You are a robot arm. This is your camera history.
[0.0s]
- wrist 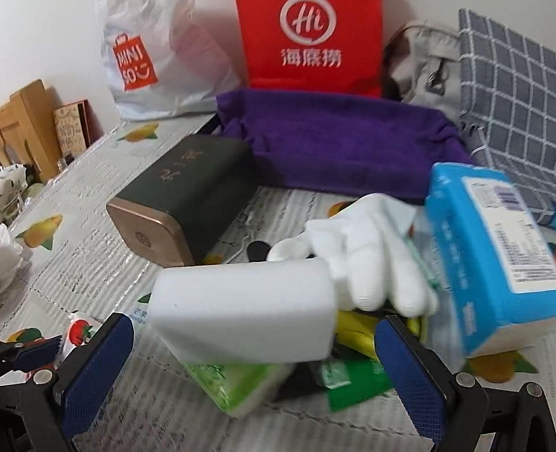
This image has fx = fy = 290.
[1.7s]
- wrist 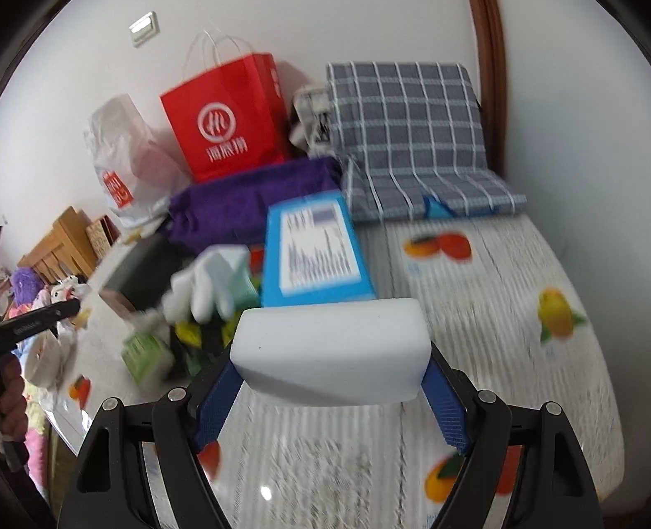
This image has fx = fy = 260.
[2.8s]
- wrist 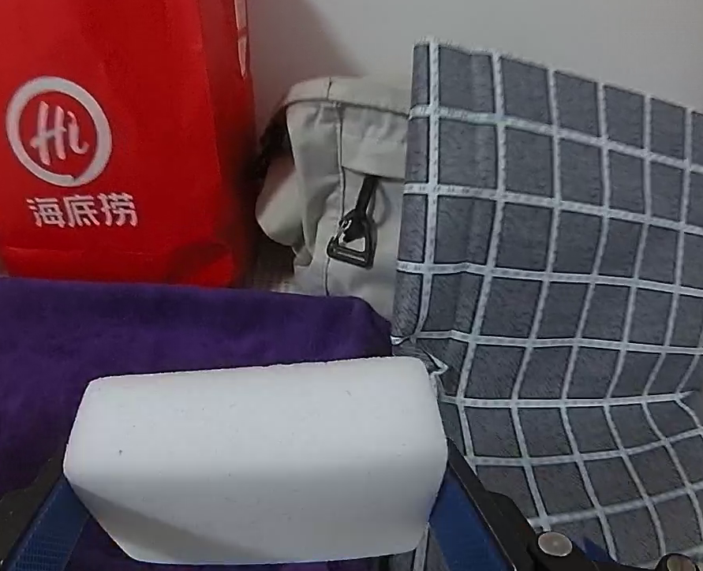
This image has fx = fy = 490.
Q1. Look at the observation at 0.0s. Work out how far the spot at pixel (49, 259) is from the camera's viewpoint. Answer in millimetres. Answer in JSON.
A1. {"answer_mm": 245}

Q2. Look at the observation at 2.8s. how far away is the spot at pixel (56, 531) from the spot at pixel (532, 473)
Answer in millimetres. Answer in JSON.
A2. {"answer_mm": 262}

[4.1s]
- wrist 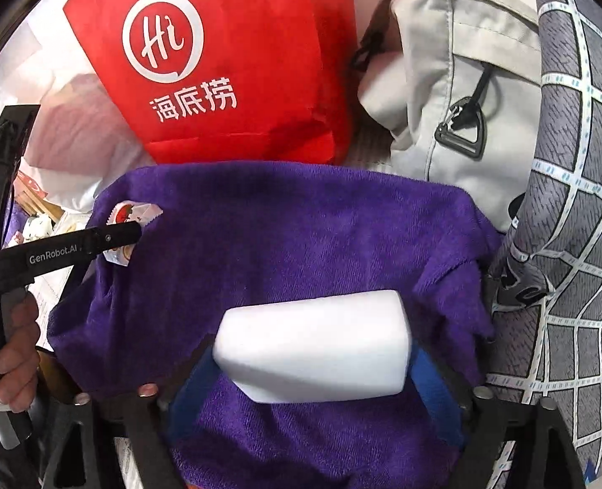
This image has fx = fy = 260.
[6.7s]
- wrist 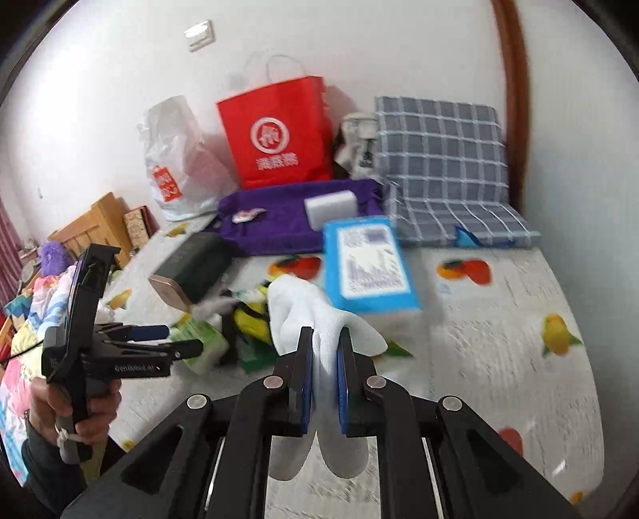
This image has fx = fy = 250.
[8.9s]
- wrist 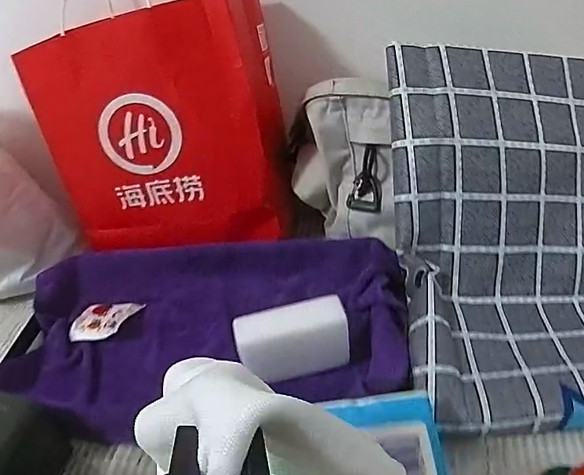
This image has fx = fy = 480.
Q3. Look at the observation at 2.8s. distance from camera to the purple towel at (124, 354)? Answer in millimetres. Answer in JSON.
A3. {"answer_mm": 324}

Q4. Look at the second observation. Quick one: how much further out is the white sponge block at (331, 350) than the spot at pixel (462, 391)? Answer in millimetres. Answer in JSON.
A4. {"answer_mm": 25}

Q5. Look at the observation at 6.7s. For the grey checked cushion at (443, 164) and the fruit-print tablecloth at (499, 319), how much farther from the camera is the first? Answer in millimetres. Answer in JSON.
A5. {"answer_mm": 158}

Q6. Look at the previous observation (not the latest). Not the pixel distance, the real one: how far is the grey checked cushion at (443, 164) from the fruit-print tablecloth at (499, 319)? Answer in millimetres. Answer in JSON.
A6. {"answer_mm": 304}

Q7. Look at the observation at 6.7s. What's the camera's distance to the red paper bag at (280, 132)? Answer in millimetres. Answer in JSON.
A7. {"answer_mm": 467}

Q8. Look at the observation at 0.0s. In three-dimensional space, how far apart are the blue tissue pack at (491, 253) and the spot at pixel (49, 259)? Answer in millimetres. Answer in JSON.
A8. {"answer_mm": 408}

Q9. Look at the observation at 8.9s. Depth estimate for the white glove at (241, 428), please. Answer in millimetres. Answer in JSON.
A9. {"answer_mm": 103}

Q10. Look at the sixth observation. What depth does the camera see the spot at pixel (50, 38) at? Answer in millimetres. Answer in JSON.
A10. {"answer_mm": 398}

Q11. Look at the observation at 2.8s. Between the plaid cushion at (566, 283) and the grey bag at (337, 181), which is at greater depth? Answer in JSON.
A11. {"answer": "grey bag"}

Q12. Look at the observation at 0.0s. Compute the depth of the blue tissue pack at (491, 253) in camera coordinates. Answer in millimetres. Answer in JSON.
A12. {"answer_mm": 155}

